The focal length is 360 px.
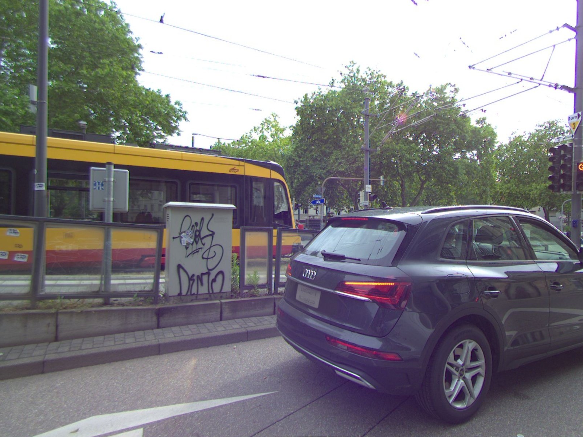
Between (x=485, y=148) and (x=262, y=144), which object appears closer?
(x=485, y=148)

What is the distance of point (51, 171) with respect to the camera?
9001 millimetres

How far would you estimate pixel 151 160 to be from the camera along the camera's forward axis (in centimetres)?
1003

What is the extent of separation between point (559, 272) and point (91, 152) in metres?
9.96

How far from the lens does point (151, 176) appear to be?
10.0m

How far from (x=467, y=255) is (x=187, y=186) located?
11238 millimetres

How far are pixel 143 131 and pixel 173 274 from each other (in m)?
33.8

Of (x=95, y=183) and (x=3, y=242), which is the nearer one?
(x=95, y=183)

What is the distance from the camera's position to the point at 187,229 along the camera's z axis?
4.71 meters

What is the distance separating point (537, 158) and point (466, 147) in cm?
3919

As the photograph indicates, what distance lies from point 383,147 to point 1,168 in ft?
109

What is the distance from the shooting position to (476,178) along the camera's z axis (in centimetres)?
4276

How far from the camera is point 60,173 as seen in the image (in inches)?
362

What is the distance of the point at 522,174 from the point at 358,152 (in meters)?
51.4

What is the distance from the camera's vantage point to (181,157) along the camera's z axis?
10.4 m

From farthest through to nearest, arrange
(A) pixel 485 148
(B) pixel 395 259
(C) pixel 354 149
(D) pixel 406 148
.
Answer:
(A) pixel 485 148
(C) pixel 354 149
(D) pixel 406 148
(B) pixel 395 259

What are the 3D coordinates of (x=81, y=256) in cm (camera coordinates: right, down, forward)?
(-516, 91, 926)

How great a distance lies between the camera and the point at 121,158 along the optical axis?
9.71 meters

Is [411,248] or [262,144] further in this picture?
[262,144]

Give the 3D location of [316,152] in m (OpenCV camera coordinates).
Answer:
(3.29, -8.28, 46.71)

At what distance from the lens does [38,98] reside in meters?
4.24

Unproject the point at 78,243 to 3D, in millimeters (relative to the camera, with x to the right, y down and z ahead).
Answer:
(-5213, 583, 9217)

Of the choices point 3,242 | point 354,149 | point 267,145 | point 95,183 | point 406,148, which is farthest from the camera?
point 267,145
